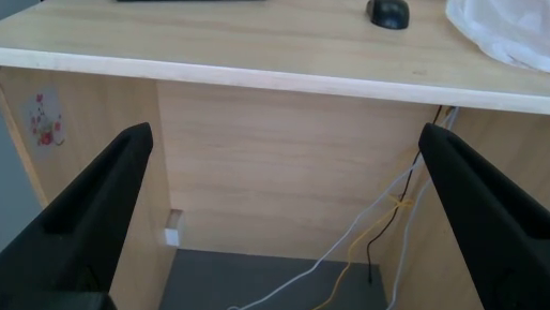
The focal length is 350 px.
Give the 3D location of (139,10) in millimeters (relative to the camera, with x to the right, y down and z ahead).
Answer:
(-173, -184, 434)

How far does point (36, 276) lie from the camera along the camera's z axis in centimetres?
6.7

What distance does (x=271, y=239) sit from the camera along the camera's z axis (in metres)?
1.18

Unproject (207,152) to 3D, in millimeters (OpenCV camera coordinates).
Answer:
(-187, -4, 945)

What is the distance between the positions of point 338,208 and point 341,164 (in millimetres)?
172

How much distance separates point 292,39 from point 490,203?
0.34 m

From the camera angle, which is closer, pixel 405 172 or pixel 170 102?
pixel 170 102

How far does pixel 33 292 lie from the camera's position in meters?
0.06

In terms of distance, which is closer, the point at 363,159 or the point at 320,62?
the point at 320,62

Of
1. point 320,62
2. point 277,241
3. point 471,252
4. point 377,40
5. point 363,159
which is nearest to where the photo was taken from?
point 471,252

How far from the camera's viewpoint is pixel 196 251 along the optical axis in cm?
118.8

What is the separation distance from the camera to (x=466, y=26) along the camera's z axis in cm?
43.1

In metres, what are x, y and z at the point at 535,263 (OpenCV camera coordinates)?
(0.056, 0.023, 0.078)

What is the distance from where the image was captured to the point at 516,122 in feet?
2.14

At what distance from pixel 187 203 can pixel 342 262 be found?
0.56m

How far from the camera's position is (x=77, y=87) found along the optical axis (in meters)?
0.48

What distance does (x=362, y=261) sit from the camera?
1200 mm

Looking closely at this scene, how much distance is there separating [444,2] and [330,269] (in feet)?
2.88

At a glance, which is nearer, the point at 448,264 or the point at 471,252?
the point at 471,252

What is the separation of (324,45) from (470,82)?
0.15m

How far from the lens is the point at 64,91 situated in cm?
45.7

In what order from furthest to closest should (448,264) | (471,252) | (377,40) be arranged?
(448,264) > (377,40) > (471,252)

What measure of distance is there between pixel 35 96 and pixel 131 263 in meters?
0.51
